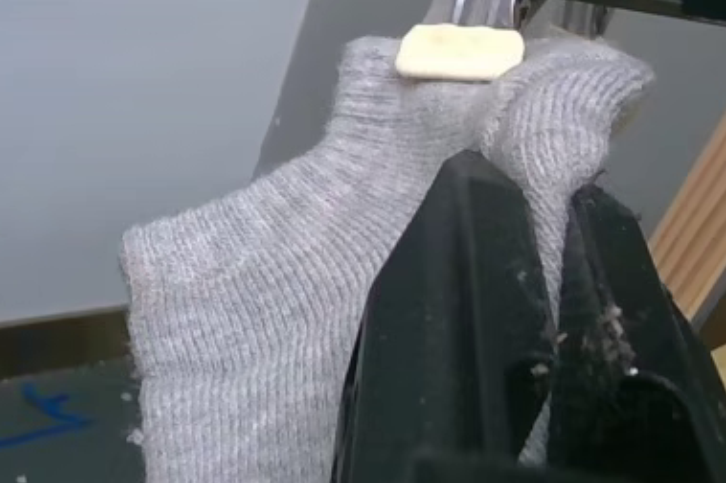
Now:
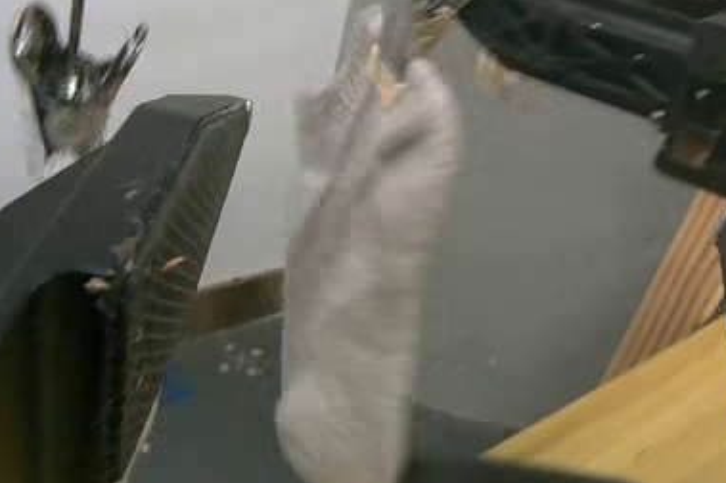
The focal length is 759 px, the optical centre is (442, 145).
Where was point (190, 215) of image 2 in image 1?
on the gripper
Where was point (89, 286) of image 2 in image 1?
on the gripper
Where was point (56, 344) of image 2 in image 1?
on the gripper
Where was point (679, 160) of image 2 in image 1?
moved
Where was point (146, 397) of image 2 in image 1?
on the gripper
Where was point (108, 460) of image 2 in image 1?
on the gripper
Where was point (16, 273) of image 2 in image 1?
on the gripper
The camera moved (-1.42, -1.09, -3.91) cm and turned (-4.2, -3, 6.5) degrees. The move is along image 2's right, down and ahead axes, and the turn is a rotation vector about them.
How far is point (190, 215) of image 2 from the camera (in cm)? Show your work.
In image 1: it moves with the camera, so can't triangulate
Estimated depth ≈ 7.6 cm
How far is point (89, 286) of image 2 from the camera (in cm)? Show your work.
In image 1: it moves with the camera, so can't triangulate
Estimated depth ≈ 6.1 cm
